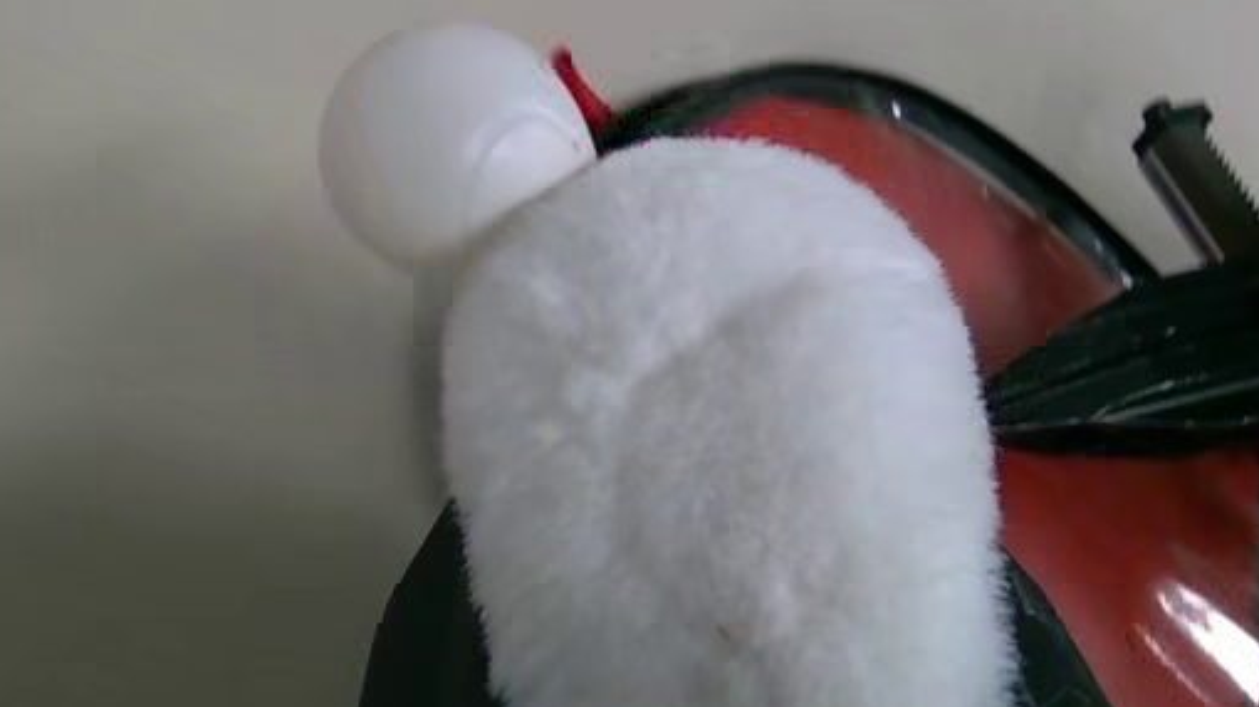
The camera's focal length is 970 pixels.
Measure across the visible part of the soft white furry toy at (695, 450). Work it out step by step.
True size ≈ 3.9 cm
Endpoints: (460, 525), (975, 363)
Apparent size = √((975 - 460)² + (525 - 363)²) = 540 px
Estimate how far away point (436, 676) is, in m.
0.065
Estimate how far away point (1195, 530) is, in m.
0.185
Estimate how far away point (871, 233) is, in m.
0.071
